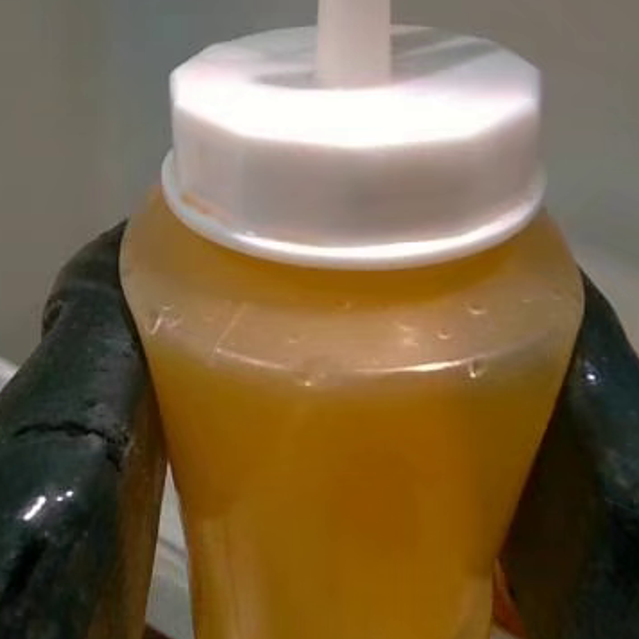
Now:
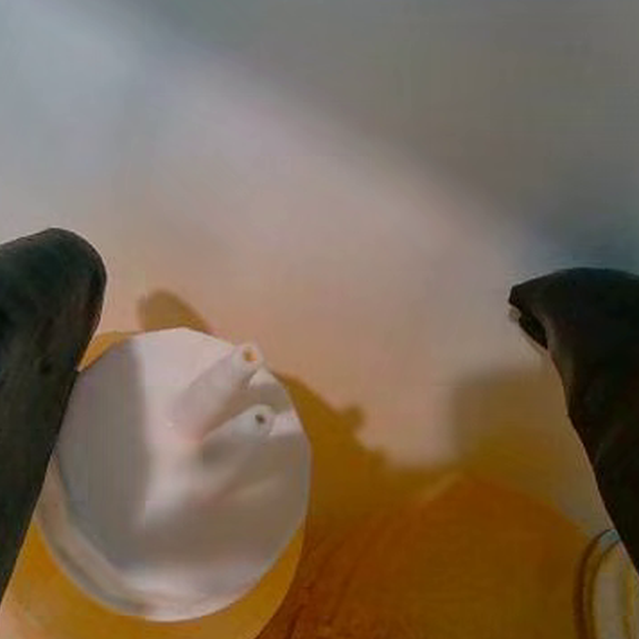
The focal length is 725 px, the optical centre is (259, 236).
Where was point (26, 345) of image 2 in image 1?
on the gripper
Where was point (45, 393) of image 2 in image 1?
on the gripper
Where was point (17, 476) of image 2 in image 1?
on the gripper
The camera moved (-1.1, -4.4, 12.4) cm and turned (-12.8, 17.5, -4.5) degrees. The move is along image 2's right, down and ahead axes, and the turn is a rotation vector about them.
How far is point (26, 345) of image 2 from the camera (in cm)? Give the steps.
Match in image 1: it moves with the camera, so can't triangulate
Depth by eye ≈ 7.3 cm
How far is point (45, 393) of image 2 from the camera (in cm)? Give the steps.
Match in image 1: it moves with the camera, so can't triangulate
Depth by eye ≈ 8.0 cm
